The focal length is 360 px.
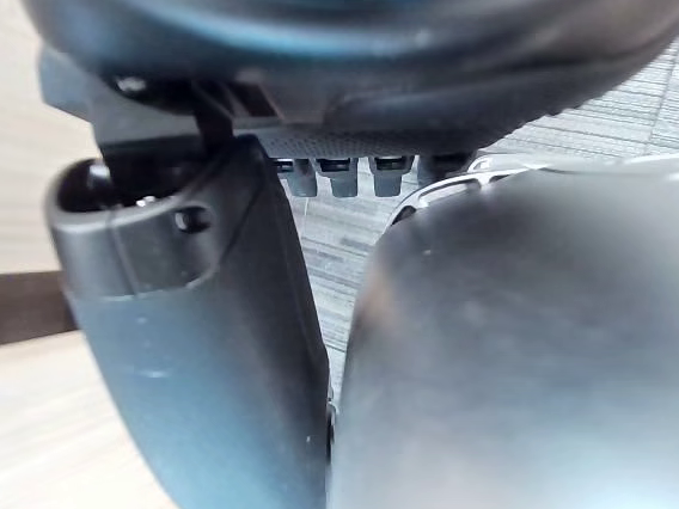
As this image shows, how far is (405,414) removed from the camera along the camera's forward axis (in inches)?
2.38

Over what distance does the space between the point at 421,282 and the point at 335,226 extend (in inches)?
23.96

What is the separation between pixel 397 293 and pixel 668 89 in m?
0.655

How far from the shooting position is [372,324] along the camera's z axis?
8.1cm

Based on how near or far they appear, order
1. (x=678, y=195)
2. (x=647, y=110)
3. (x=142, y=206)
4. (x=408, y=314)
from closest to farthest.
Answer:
(x=142, y=206), (x=408, y=314), (x=678, y=195), (x=647, y=110)

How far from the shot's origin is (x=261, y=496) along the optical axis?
6.7 centimetres

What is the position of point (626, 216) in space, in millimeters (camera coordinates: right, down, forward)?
(77, -10, 93)

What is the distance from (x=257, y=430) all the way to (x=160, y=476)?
20 millimetres

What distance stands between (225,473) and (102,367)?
0.028 meters

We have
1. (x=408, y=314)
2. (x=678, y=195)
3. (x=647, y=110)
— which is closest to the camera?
(x=408, y=314)

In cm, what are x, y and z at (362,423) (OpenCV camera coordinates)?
(0.4, 3.0, 6.4)

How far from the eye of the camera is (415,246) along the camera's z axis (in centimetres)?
10.4

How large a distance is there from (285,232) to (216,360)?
25 mm

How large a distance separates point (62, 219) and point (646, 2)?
8.0 centimetres

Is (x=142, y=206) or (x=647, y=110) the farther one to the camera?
(x=647, y=110)

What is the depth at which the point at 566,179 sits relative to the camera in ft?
0.383

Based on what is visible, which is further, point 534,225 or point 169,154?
point 534,225

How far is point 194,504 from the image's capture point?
6.9cm

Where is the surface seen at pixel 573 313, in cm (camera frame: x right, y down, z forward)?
(4.6, 1.2, 6.9)

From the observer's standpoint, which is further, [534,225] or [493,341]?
[534,225]

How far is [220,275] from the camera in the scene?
53 millimetres

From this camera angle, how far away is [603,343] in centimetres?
6.1

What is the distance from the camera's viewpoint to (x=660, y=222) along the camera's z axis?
0.289ft
